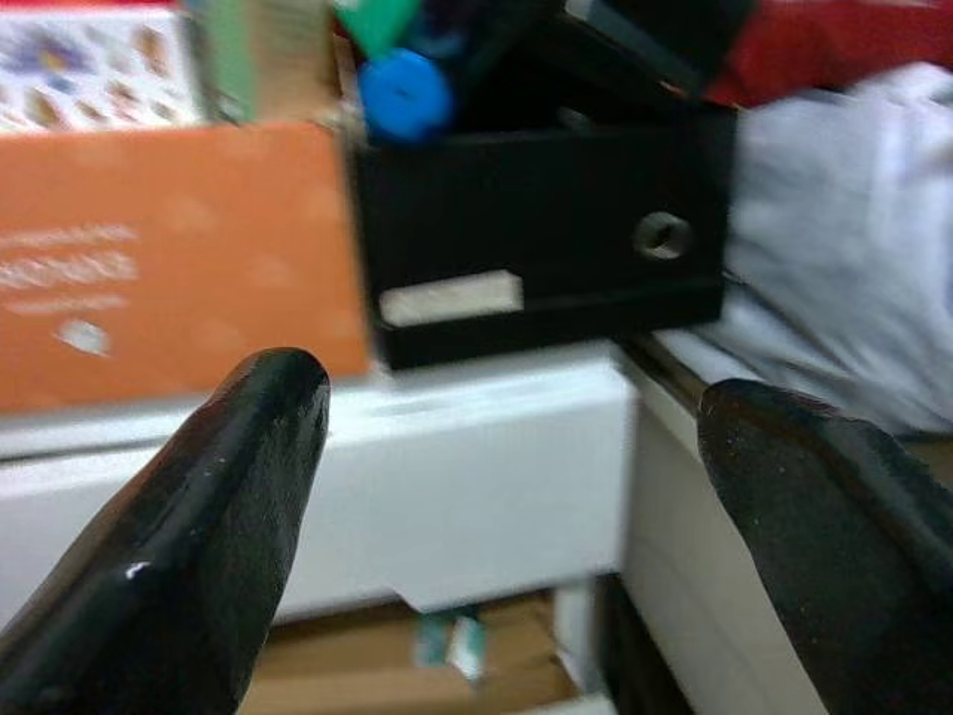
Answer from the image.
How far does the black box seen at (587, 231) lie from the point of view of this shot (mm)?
313

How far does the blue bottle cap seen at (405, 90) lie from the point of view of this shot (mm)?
266

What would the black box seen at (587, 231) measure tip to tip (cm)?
19.2

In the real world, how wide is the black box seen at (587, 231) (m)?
0.115

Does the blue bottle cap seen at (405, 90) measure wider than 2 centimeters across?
yes

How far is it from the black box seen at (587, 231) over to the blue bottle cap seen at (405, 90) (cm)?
11.3

